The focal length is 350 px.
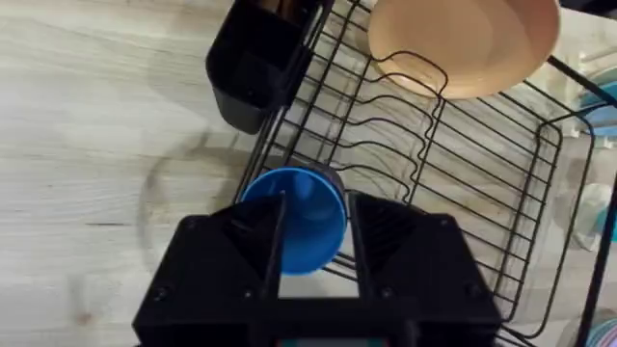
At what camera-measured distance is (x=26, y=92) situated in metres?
0.317

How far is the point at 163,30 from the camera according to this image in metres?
0.357

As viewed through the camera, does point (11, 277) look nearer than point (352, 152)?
Yes

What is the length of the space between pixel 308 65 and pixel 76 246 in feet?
0.912

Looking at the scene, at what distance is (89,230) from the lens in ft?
1.064

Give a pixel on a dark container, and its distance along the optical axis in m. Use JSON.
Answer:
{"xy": [253, 63], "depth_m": 0.356}

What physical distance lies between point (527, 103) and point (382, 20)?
0.276 m

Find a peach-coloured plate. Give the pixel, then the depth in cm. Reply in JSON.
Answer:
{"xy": [463, 43], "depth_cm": 37.6}

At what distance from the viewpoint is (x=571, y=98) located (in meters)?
0.514

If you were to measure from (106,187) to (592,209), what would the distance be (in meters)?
0.624

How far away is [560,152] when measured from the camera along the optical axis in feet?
1.677

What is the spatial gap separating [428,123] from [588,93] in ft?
0.820

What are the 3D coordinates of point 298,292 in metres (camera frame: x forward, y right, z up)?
(0.381, -0.015, -0.134)

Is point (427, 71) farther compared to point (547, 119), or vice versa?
point (547, 119)

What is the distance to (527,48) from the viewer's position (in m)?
0.348

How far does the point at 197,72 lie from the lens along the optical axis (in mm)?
364

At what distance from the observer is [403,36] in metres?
0.385

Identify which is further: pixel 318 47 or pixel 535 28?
pixel 318 47

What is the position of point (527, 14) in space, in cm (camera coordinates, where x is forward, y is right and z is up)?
(32.1, 19.6, 14.1)
